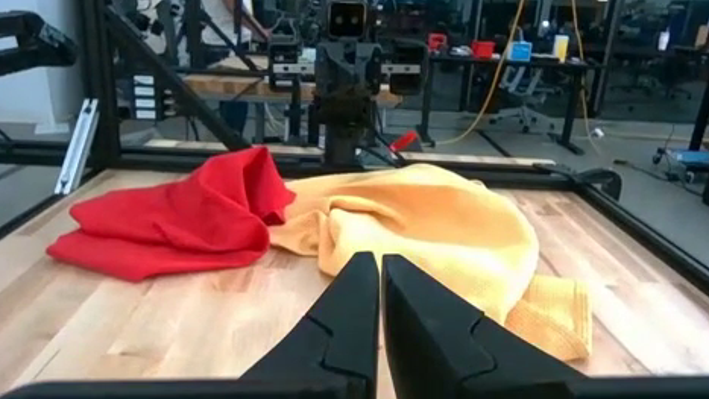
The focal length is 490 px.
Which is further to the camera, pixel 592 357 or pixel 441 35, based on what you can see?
pixel 441 35

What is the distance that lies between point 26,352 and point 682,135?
18.927ft

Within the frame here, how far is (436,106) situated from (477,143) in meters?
0.748

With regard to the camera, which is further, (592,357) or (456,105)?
(456,105)

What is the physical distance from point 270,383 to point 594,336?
0.456m

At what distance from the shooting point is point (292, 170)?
0.760m

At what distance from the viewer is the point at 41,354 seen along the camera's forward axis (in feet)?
1.179

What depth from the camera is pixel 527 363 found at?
6.2 centimetres

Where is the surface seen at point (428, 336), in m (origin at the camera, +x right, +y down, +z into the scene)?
(0.011, 0.020, 0.072)

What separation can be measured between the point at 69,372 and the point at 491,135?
4879 mm

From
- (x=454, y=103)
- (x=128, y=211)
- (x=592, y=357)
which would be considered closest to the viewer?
(x=592, y=357)

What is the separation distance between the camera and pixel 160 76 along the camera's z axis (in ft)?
2.393

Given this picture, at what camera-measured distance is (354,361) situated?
0.062 meters

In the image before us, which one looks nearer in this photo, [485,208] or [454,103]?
[485,208]

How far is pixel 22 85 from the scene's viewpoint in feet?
12.544

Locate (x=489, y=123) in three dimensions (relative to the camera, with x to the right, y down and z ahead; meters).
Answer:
(1.413, -0.798, 5.195)

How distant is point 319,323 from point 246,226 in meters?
0.437

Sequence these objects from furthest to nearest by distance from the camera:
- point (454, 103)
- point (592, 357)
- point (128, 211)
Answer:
point (454, 103), point (128, 211), point (592, 357)

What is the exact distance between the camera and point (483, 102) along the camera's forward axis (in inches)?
197.19

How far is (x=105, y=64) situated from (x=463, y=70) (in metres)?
4.615

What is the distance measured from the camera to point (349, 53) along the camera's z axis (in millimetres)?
558

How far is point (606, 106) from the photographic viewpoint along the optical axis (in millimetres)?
4969

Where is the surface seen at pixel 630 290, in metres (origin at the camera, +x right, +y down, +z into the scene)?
(0.278, 0.092, 0.503)
